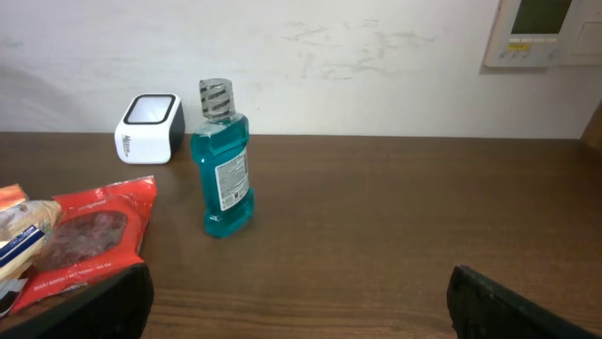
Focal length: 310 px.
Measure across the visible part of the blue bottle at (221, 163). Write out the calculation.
Actual size ~ 17.6 cm
Edge pixels: (215, 79), (227, 235)
Apparent size = sqrt((227 - 215)**2 + (235 - 79)**2) = 156 px
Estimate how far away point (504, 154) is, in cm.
55.6
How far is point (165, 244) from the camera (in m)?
0.35
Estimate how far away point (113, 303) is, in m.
0.08
